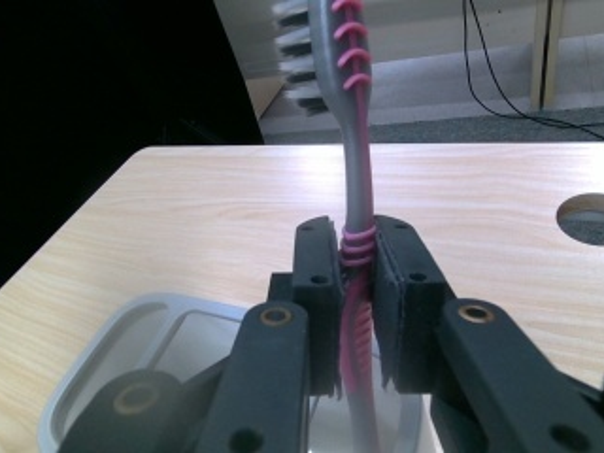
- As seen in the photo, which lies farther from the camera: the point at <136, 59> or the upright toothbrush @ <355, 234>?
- The point at <136, 59>.
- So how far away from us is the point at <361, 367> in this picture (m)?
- 0.101 m.
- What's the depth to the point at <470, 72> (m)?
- 1.475 m.
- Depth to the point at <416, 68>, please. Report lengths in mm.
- 1735 mm.
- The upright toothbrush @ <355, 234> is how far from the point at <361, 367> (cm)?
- 3.4 cm.
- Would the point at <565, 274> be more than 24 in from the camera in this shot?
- No.
